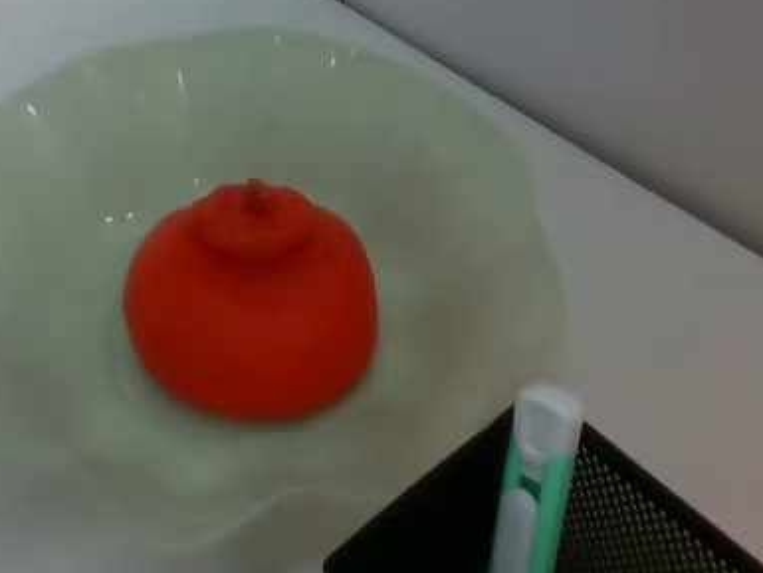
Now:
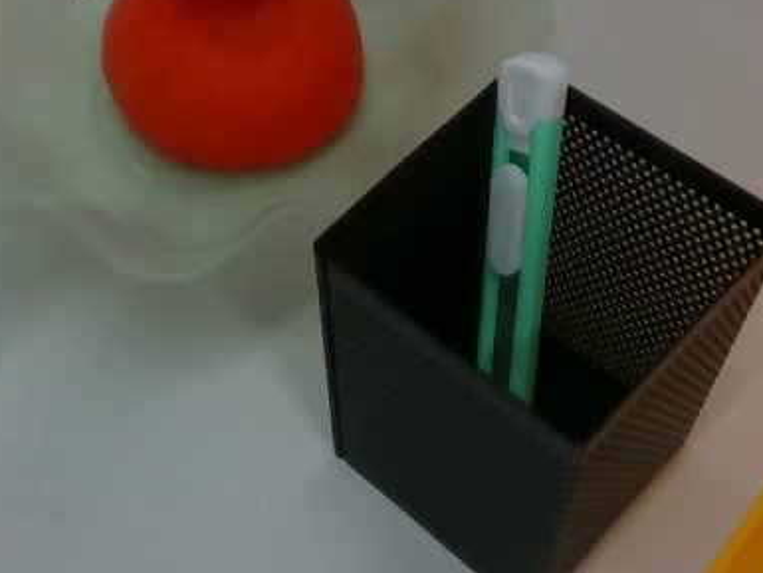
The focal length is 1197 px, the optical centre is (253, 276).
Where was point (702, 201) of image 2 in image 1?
[708, 554]
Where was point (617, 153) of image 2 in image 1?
[627, 491]
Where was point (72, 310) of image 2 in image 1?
[67, 551]
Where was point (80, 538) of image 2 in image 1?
out of view
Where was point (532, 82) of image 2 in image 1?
[548, 418]
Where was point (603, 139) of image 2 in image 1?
[613, 475]
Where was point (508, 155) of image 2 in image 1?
[519, 480]
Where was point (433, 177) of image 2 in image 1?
[443, 494]
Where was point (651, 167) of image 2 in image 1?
[659, 511]
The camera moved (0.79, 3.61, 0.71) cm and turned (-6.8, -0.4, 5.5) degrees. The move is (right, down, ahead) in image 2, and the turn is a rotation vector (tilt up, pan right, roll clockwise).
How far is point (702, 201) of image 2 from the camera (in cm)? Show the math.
In image 1: (708, 554)
Lens distortion: small
Corrected for the turn = (708, 554) rotated by (6.8, 0.4, -5.5) degrees = (727, 364)
Shift in y = 364 - 201 = 163 px
Pixels from centre = 364 - 276 = 88 px
Depth = (focal length * move down - pixels from centre * move ahead) / shift = (1197 * 3.61 - 88 * 0.71) / 163 = (4321.17 - 62.48) / 163 = 4258.69 / 163 = 26.1 cm
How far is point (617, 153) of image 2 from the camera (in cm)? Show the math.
In image 1: (627, 491)
Lens distortion: small
Corrected for the turn = (627, 491) rotated by (6.8, 0.4, -5.5) degrees = (643, 311)
Shift in y = 311 - 153 = 158 px
Pixels from centre = 311 - 276 = 35 px
Depth = (focal length * move down - pixels from centre * move ahead) / shift = (1197 * 3.61 - 35 * 0.71) / 158 = (4321.17 - 24.85) / 158 = 4296.32 / 158 = 27.2 cm
